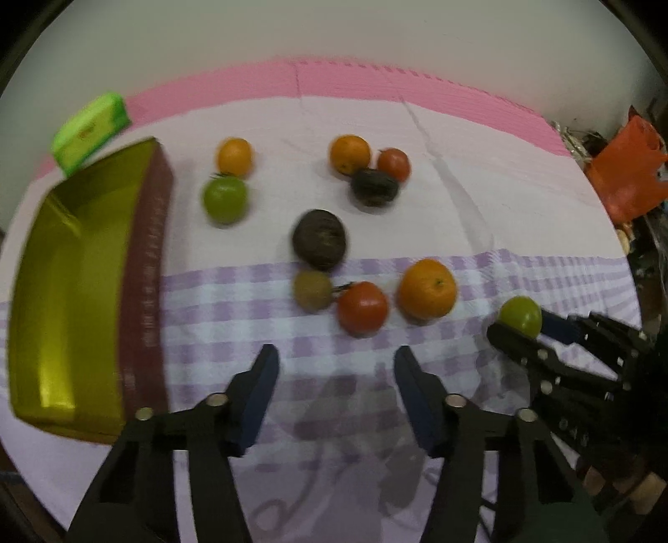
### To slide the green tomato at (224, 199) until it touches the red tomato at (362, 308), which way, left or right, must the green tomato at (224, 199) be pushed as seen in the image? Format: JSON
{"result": "right"}

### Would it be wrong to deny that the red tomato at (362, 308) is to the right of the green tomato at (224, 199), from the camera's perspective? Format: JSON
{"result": "yes"}

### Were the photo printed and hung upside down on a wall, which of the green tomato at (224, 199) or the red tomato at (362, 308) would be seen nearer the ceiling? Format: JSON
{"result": "the red tomato"}

